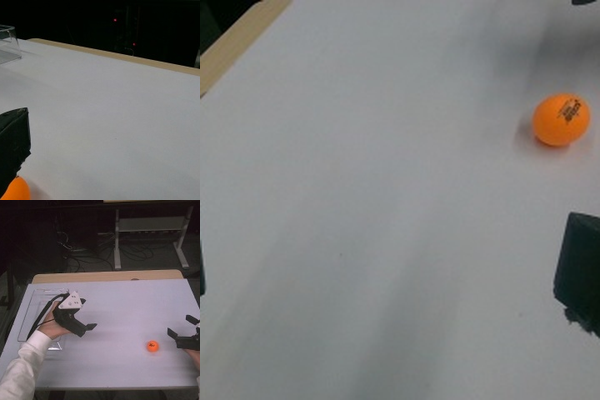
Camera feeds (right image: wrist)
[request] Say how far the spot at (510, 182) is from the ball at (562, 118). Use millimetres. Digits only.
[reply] 58
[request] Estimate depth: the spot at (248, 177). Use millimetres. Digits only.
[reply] 322
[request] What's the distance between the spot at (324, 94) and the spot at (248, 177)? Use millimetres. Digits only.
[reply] 126
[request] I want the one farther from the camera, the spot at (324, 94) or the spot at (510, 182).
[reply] spot at (324, 94)
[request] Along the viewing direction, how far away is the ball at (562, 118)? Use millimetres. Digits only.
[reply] 288
